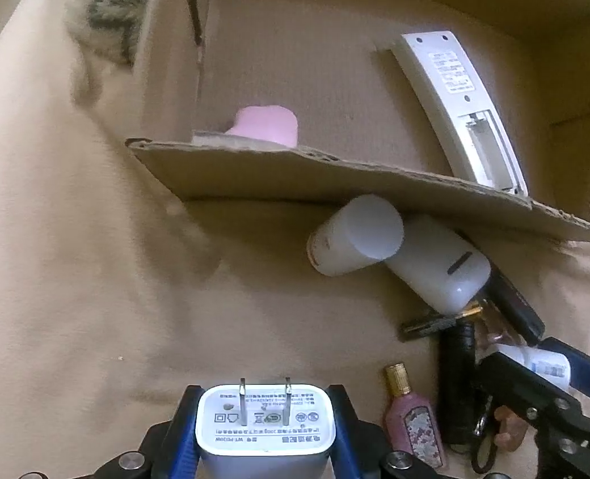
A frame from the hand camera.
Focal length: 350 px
Could you estimate how far the surface at (336, 165) is from the camera (m)? 0.088 m
Find the distance between the surface at (405, 401) and the camera. In m, please. 0.150 m
What's the camera's distance to the surface at (386, 29) (m)? 0.202 m
